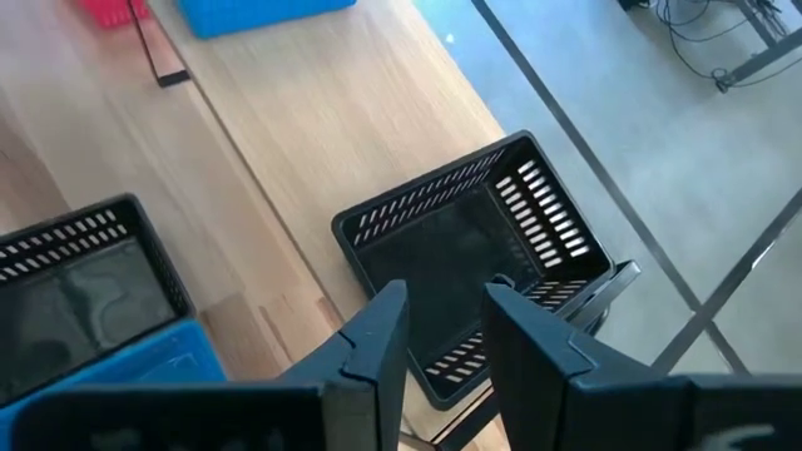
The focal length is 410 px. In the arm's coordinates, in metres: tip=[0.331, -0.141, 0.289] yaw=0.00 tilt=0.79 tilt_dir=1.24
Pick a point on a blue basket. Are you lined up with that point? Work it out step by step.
Blue basket: pixel (218, 18)
Spot straight below the gripper: (320, 359)
Gap right in the picture ≈ -0.105 m
Gap up in the picture ≈ 0.208 m
Picture right, in the arm's axes = (cos(yaw), sin(yaw)) = (cos(0.00), sin(0.00)) = (1.000, 0.000)
Picture up, in the arm's axes = (-sin(yaw), cos(yaw)) = (0.000, 1.000)
Move = gap right × picture right + gap up × picture up = -0.105 × (1.000, 0.000) + 0.208 × (0.000, 1.000) = (-0.105, 0.208) m
Goal = tip + move = (0.331, -0.141) + (-0.105, 0.208) = (0.226, 0.067) m
Length of the move = √((-0.105)² + 0.208²) = 0.233 m
Lined up (within 0.02 m)? 0.233 ≥ 0.02, so no
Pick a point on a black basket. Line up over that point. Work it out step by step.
Black basket: pixel (93, 292)
Spot straight below the gripper: (320, 359)
Gap right in the picture ≈ -0.189 m
Gap up in the picture ≈ 0.047 m
Picture right, in the arm's axes = (cos(yaw), sin(yaw)) = (cos(0.00), sin(0.00)) = (1.000, 0.000)
Picture up, in the arm's axes = (-sin(yaw), cos(yaw)) = (0.000, 1.000)
Move = gap right × picture right + gap up × picture up = -0.189 × (1.000, 0.000) + 0.047 × (0.000, 1.000) = (-0.189, 0.047) m
Goal = tip + move = (0.331, -0.141) + (-0.189, 0.047) = (0.142, -0.094) m
Length of the move = √((-0.189)² + 0.047²) = 0.195 m
Lined up before moving (within 0.02 m)? 0.195 ≥ 0.02, so no
